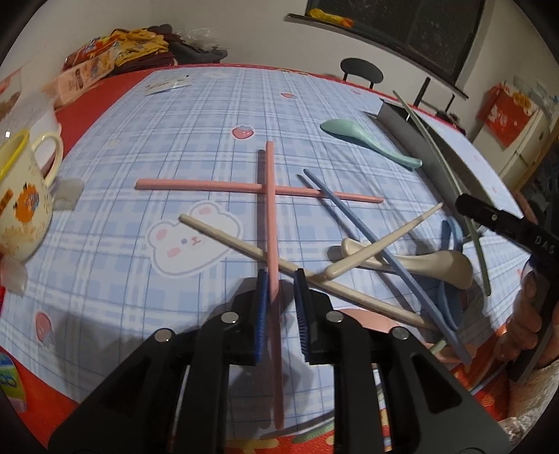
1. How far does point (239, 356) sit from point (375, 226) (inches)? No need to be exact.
roughly 6 in
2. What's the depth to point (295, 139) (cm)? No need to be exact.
roughly 23 cm
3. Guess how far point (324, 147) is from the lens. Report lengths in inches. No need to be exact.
roughly 9 in
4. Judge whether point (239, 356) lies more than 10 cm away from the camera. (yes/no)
no
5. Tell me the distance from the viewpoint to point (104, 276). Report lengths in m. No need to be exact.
roughly 0.11 m
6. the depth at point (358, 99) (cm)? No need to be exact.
roughly 40 cm
